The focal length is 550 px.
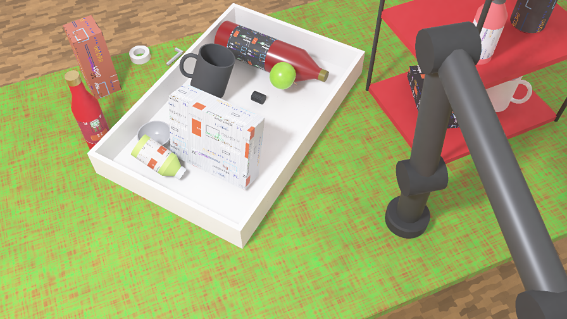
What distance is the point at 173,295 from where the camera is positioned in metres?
1.11

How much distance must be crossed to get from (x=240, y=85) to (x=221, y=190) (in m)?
0.33

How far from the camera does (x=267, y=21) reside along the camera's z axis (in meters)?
1.50

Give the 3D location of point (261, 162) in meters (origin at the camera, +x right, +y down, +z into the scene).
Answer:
(-0.053, 0.007, 1.300)

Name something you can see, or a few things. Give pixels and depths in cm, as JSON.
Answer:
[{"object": "mug", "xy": [209, 73], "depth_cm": 129.2}, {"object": "bottle", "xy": [86, 110], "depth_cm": 120.5}, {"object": "box", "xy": [92, 56], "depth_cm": 132.5}, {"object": "cap", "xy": [258, 97], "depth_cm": 139.2}]

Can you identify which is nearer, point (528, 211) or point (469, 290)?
point (528, 211)

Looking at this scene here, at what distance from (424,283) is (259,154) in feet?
1.45

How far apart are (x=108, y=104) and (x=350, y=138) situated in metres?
0.62

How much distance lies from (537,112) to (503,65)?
0.31m

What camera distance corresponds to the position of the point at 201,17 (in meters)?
2.54

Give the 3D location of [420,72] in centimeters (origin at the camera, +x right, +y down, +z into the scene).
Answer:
(34.7, -22.0, 140.2)

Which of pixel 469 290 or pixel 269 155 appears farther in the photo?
pixel 469 290

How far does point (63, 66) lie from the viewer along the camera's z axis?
7.727ft

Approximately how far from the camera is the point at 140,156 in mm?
1231

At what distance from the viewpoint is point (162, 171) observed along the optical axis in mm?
1237

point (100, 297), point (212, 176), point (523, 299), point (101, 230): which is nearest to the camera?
point (523, 299)

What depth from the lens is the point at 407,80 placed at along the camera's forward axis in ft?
4.72

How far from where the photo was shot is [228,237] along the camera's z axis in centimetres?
116.3
